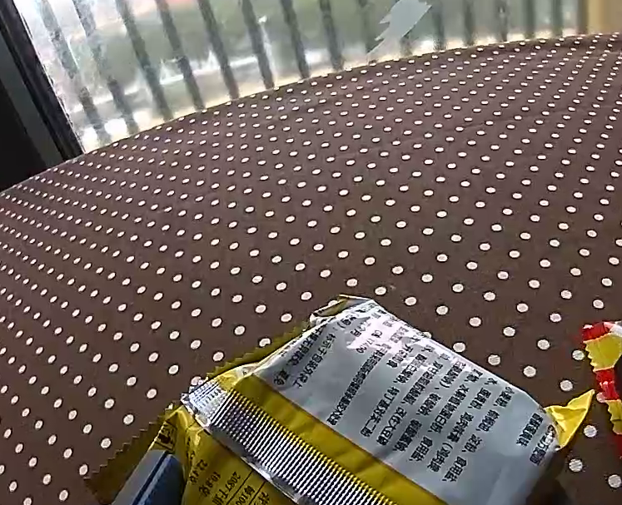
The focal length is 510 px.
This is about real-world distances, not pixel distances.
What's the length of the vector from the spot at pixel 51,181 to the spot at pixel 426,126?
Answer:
About 9.9 inches.
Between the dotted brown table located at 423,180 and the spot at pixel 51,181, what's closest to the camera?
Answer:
The dotted brown table located at 423,180.
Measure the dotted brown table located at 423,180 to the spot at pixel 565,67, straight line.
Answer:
About 6.5 inches.
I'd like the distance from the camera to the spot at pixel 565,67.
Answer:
About 11.5 inches.
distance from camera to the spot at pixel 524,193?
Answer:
About 7.8 inches.
